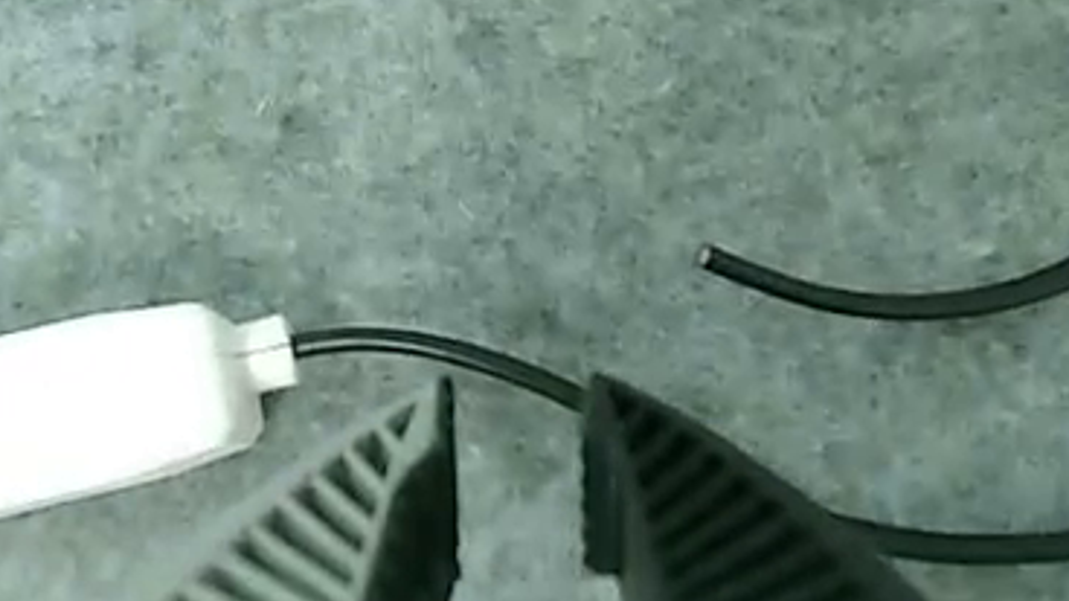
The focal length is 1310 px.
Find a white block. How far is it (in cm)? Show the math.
Pixel: (18, 413)
Endpoints: (36, 329), (75, 499)
Span in the image = sqrt((75 - 36)^2 + (499 - 329)^2) = 174 px
True span: about 2.2 cm
Distance from the camera = focal length * true span / span in the image = 1310 * 2.2 / 174 = 16.6 cm
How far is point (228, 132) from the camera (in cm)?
20.1
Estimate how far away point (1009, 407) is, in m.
0.19
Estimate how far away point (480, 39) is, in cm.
20.4
